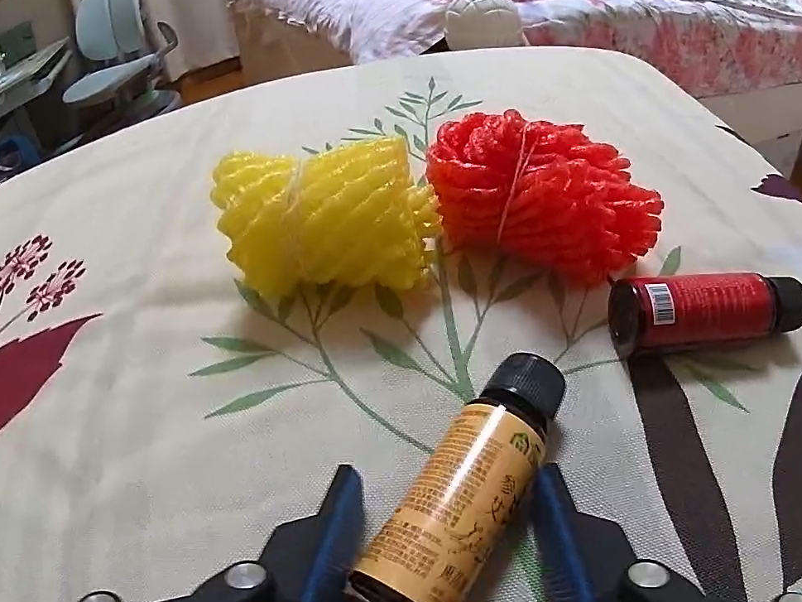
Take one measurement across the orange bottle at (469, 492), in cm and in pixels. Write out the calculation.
Real size ≈ 2.3 cm
Edge pixels: (425, 464), (512, 519)
Size in pixels = √((512 - 425)² + (519 - 464)²) = 103 px
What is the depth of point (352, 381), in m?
0.149
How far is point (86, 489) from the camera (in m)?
0.126
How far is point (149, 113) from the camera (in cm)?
182.3
